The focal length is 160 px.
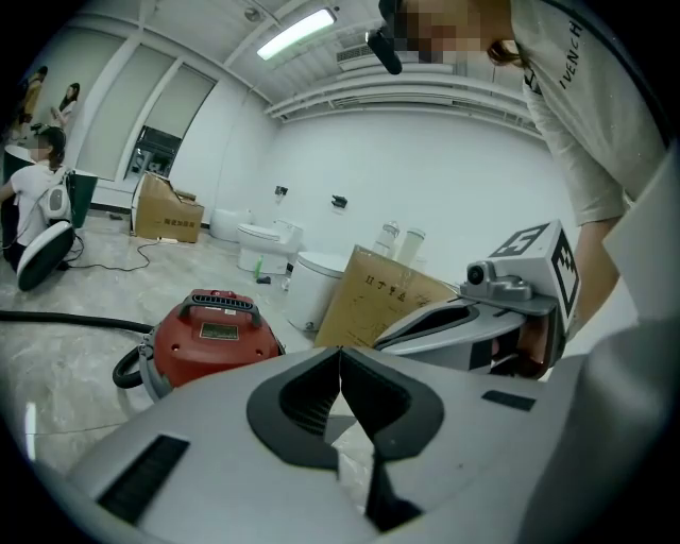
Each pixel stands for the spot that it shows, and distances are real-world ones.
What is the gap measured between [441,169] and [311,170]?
5.528 ft

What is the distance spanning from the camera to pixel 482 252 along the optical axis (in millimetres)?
1118

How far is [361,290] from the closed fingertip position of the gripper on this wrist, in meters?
0.626

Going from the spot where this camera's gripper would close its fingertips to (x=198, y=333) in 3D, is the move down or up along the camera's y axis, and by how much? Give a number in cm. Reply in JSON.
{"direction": "down", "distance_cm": 4.7}

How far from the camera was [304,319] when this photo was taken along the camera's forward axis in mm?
997

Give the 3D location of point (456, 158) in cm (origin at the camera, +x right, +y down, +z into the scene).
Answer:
(118.1, -110.1, 118.5)

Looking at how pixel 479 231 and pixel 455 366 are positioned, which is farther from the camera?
pixel 479 231

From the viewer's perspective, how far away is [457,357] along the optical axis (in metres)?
0.070

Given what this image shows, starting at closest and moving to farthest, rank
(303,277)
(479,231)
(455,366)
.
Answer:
(455,366) < (303,277) < (479,231)

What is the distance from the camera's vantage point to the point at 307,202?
211.5cm

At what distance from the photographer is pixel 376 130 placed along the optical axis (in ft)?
5.248

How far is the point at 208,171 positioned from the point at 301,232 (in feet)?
7.350

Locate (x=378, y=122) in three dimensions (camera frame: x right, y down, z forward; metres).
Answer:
(0.525, -1.867, 1.578)

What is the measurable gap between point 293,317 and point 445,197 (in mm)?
1670

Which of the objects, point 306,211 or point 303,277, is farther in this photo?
point 306,211

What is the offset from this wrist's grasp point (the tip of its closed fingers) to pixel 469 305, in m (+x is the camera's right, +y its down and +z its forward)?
(0.102, -0.023, 0.001)

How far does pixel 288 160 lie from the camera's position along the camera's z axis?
2376mm

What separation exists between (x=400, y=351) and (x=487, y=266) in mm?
109

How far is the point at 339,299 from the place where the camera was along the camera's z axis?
0.786 meters

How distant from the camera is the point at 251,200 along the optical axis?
2891 millimetres

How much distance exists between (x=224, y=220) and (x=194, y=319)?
106.46 inches

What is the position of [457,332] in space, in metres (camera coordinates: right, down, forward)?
(0.072, 0.038, 0.079)

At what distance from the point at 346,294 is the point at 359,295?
0.068m

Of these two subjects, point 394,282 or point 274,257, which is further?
point 274,257

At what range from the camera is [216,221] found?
220.1 centimetres

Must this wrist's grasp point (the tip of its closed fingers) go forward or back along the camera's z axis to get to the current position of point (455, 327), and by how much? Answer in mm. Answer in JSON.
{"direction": "back", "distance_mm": 26}

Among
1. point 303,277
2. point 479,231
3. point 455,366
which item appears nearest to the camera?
point 455,366
